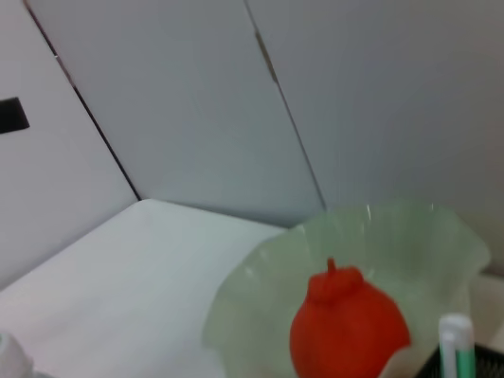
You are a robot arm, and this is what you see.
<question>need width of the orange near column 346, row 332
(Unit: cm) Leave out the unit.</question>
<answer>8.3</answer>
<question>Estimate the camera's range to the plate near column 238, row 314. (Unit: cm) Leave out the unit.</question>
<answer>46.6</answer>
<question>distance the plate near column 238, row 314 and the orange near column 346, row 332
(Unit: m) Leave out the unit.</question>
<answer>0.118</answer>
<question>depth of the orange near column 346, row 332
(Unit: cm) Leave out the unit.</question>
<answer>38.2</answer>
